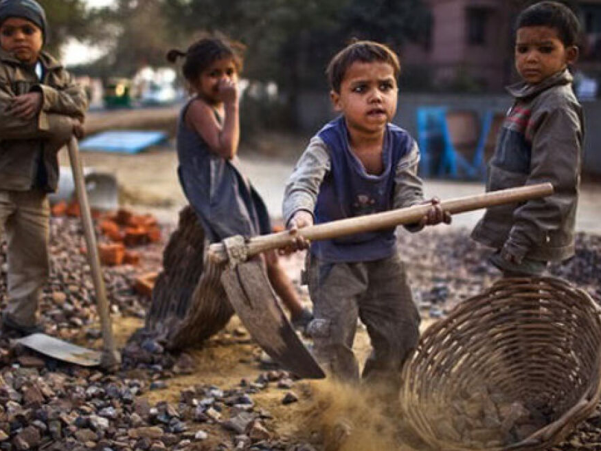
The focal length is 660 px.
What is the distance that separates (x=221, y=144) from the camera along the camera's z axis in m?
3.74

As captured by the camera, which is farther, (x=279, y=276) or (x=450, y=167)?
(x=450, y=167)

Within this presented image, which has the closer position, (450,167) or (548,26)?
(548,26)

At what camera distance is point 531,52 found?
2.95 meters

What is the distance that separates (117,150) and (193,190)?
12.0 meters

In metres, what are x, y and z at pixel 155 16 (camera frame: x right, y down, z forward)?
(-7.40, -10.64, 33.77)

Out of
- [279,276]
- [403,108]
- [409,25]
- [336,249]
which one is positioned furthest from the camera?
[409,25]

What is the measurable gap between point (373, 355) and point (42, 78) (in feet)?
7.58

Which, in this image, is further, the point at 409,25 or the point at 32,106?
the point at 409,25

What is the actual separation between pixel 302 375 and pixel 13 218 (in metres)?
2.12

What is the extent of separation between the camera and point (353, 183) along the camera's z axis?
290cm

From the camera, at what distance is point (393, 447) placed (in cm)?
264

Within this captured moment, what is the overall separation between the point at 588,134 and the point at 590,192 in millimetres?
2885

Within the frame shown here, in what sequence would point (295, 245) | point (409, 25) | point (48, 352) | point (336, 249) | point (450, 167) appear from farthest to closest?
point (409, 25)
point (450, 167)
point (48, 352)
point (336, 249)
point (295, 245)

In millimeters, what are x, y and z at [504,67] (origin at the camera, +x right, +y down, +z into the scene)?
(5302, -4113, 17046)

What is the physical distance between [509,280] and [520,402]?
0.56 meters

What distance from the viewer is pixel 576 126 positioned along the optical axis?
2816mm

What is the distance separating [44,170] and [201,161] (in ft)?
2.81

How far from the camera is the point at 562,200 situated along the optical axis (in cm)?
281

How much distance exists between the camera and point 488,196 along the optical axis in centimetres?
261

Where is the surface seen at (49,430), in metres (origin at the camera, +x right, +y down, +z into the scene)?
(-1.01, 0.83, 2.67)

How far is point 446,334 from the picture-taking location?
3.03m

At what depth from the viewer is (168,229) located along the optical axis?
288 inches
